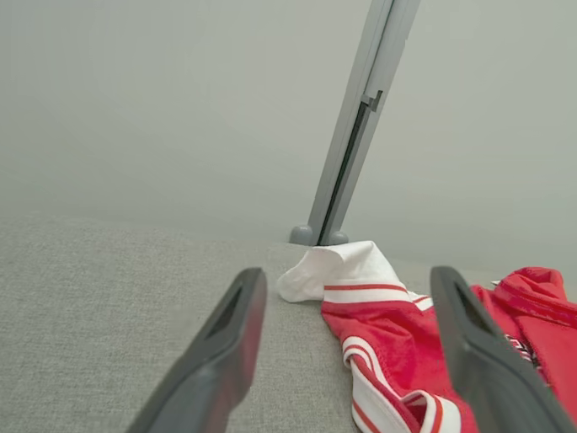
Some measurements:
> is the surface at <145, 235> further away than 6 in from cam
yes
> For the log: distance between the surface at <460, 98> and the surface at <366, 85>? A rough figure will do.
7 in
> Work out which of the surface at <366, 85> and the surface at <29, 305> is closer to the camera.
the surface at <29, 305>
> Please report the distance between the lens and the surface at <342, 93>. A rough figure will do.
26 in
